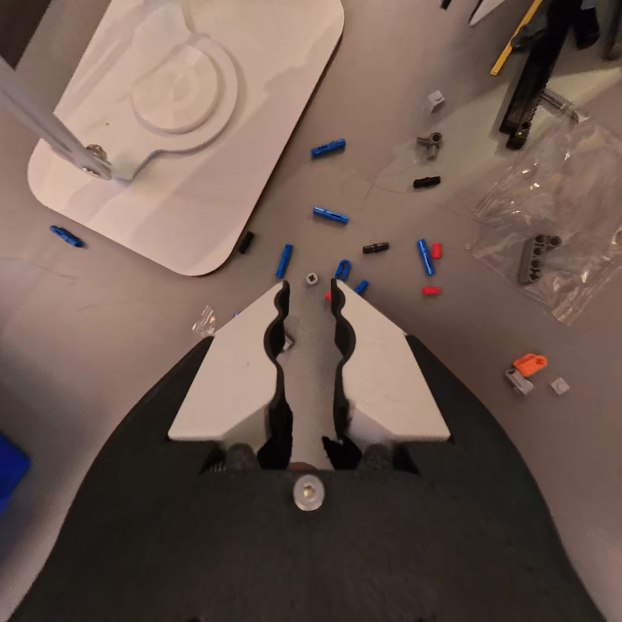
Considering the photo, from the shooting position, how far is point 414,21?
0.182 m

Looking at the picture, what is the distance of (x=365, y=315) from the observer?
0.104 meters

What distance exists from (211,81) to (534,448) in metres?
0.320

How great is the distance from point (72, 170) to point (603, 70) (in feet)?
1.216

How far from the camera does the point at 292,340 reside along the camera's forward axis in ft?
0.585

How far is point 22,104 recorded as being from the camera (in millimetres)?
108

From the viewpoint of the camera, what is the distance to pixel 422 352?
0.284ft

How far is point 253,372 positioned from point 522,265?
182 millimetres

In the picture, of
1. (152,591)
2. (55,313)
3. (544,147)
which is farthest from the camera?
(55,313)

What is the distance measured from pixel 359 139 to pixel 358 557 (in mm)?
213

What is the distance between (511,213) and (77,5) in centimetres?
35.6

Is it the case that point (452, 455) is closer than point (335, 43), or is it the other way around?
point (452, 455)

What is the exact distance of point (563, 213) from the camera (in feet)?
0.550

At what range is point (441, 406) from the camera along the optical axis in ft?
0.227

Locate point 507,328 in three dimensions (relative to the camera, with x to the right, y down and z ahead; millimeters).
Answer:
(127, 11, 168)

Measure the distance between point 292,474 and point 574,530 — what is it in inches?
8.72

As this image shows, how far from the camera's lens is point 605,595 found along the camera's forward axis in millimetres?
157

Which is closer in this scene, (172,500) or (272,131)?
(172,500)

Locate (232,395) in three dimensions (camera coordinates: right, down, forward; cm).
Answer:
(-2.2, 2.3, 7.2)

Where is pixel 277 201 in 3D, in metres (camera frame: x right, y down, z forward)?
(-0.024, -0.077, 0.184)

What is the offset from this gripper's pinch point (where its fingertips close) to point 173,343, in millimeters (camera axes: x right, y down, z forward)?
(-97, 39, 32)

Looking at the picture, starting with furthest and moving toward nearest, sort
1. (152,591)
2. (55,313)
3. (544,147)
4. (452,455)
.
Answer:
(55,313)
(544,147)
(452,455)
(152,591)

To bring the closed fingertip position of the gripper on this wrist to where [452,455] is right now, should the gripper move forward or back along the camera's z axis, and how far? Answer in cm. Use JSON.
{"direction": "back", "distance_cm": 9.3}

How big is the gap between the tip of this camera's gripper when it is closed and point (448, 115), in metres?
0.153

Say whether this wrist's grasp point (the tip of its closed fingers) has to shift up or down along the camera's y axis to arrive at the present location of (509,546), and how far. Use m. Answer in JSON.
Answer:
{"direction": "down", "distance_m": 0.054}

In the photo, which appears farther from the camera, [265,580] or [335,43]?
[335,43]

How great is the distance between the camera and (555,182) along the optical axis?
6.63 inches
